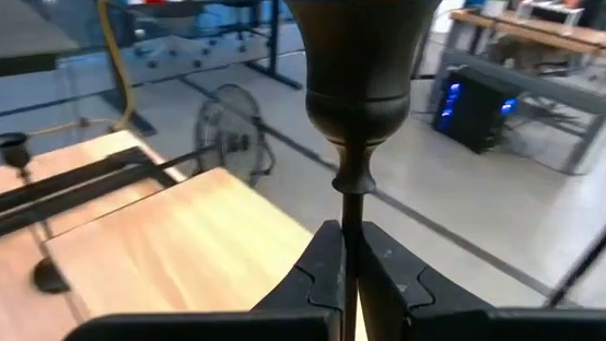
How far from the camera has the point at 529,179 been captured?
7.766ft

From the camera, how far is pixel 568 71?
274.0 centimetres

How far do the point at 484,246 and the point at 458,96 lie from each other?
127.4cm

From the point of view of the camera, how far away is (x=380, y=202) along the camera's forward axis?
2024 millimetres

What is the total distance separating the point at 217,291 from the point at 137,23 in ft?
12.140

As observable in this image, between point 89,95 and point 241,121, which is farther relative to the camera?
point 89,95

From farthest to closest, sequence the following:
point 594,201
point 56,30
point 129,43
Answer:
point 129,43
point 594,201
point 56,30

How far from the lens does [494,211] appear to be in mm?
2046

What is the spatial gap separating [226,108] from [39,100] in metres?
1.813

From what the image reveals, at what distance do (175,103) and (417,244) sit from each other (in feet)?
6.821

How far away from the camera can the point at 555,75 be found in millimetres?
2757

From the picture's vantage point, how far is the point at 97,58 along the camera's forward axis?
337.5cm

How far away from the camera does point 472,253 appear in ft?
5.737

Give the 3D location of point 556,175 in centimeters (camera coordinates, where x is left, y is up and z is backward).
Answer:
(-181.7, -3.5, -243.7)

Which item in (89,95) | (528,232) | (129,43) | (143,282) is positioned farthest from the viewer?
(129,43)

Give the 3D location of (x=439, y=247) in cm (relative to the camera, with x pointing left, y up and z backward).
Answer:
(-69.1, -39.1, -175.9)

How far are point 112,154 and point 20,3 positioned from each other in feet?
2.176

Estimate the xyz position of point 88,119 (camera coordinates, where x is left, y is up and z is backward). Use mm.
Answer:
(1456, 345, -2475)

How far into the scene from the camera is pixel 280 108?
9.517 ft

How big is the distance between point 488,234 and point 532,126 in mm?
1433

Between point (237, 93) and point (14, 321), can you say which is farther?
point (237, 93)

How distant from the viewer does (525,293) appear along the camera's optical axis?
61.34 inches

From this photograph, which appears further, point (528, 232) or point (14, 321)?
point (528, 232)
